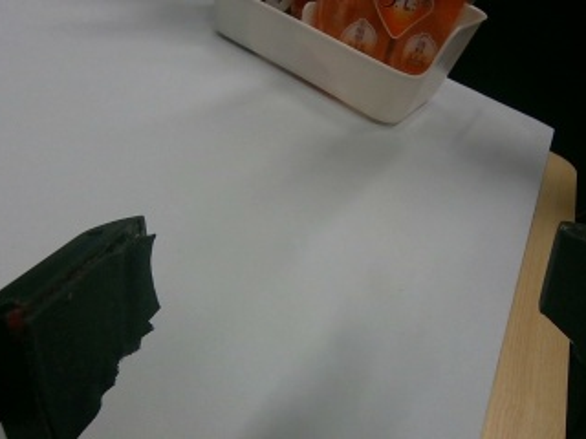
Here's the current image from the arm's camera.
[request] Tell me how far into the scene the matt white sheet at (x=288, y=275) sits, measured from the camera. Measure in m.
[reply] about 0.202 m
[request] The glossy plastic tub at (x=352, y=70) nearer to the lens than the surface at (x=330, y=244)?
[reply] no
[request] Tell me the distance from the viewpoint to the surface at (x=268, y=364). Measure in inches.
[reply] about 6.5 in
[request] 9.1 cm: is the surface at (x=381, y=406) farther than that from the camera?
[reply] yes
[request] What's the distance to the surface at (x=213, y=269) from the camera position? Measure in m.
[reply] about 0.193 m
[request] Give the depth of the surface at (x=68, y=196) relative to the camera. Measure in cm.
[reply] about 20.3 cm
